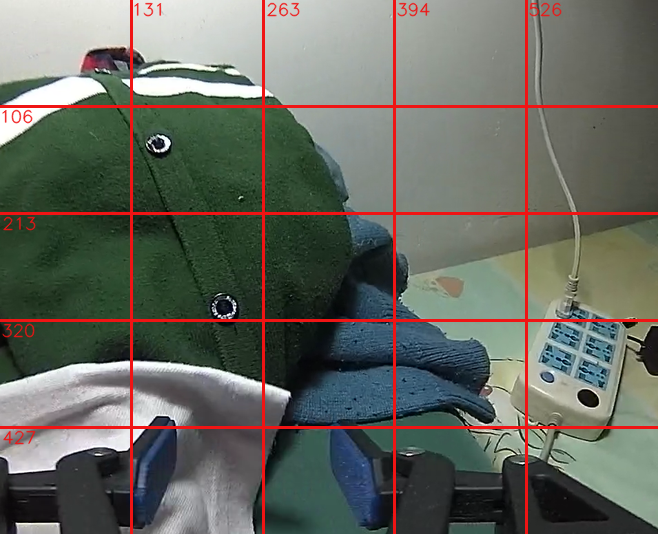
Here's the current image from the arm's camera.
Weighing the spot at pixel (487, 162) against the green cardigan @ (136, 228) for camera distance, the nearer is the green cardigan @ (136, 228).
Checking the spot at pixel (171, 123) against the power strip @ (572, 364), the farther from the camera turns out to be the power strip @ (572, 364).
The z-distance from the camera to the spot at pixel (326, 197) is 28.7 cm.
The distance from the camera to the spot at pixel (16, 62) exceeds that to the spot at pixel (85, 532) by 29.1 cm.
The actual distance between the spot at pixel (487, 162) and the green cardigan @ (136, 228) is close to 50.4 cm.
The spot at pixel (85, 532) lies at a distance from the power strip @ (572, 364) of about 48.3 cm.
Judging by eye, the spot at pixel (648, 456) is 39.2 cm from the camera.
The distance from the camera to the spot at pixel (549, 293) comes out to 61.8 cm.
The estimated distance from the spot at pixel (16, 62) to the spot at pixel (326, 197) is 29.8 cm.
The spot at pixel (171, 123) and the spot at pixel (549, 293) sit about 52.5 cm from each other.
